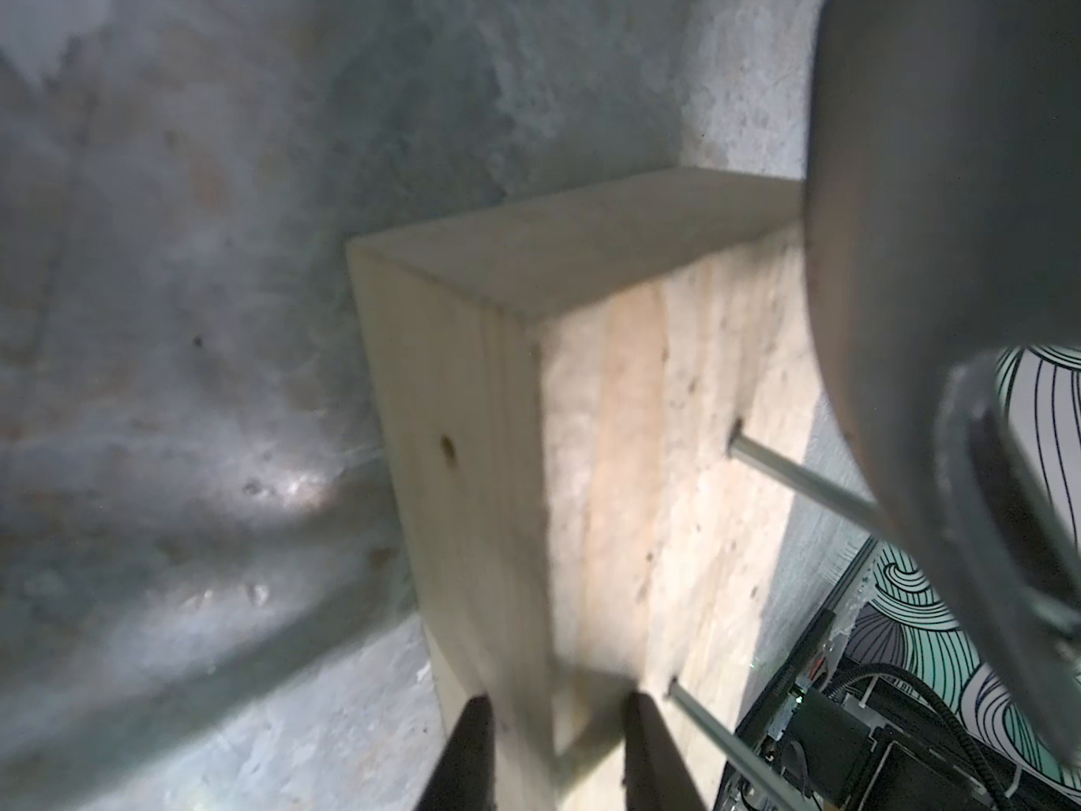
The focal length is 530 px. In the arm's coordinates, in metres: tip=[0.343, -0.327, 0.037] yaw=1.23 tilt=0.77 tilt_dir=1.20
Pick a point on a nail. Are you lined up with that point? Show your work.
Nail: at (711, 729)
Where the gripper would land if it went straight down: (557, 713)
Gap right in the image: about 0.024 m
Gap up in the image: about -0.008 m
Image right, in the arm's axes = (cos(yaw), sin(yaw)) = (cos(1.23), sin(1.23)) = (0.334, 0.942)
Image up, in the arm's axes = (-sin(yaw), cos(yaw)) = (-0.942, 0.334)
Move = gap right * image right + gap up * image up = 0.024 * (0.334, 0.942) + (-0.008) * (-0.942, 0.334) = (0.016, 0.020) m
New position = tip + move = (0.343, -0.327) + (0.016, 0.020) = (0.359, -0.307) m
Distance to move = sqrt(0.016^2 + 0.020^2) = 0.026 m
Lined up (within 0.02 m)? 0.026 >= 0.02, so no
